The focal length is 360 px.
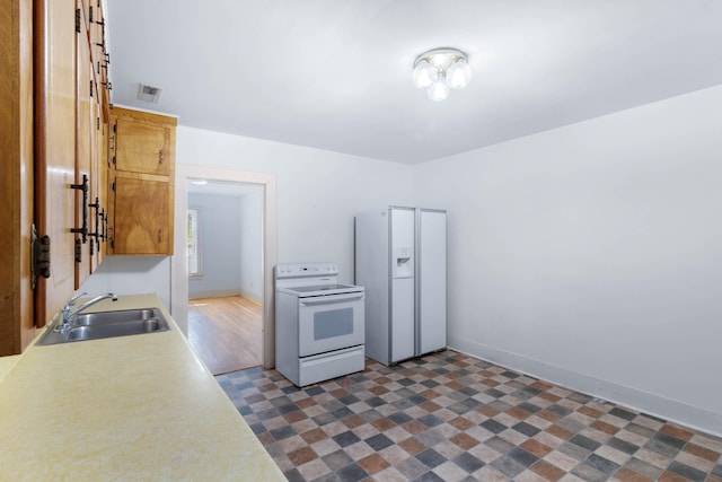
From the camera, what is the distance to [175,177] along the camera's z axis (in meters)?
2.97

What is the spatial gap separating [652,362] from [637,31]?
2.25 metres

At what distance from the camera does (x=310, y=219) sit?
3824 millimetres

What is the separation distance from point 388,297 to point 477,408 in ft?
4.32

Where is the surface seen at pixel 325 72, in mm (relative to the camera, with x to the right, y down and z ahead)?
(-211, -1000, 2115)

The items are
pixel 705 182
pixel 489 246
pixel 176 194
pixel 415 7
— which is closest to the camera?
pixel 415 7

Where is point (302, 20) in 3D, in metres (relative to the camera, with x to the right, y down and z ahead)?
(-0.27, -1.01, 1.62)

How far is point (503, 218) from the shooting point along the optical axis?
3592mm

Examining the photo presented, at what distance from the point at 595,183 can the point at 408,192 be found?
7.18ft

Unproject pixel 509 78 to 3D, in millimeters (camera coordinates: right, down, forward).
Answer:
(903, -988, 2164)

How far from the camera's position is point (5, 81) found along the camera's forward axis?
1.46 feet

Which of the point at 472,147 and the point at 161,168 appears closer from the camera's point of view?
the point at 161,168

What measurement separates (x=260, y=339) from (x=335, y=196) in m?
2.07

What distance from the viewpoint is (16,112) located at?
0.45 meters

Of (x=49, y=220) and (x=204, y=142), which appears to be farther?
(x=204, y=142)

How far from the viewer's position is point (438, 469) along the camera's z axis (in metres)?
1.99

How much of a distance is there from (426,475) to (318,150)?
3096 mm

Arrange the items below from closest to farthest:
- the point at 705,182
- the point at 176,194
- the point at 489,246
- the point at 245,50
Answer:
the point at 245,50 → the point at 705,182 → the point at 176,194 → the point at 489,246

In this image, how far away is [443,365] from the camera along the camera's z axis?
362 cm

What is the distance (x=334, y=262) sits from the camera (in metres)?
3.98

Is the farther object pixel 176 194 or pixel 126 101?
pixel 176 194

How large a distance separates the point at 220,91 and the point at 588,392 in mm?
3644

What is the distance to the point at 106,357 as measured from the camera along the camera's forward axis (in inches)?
60.0
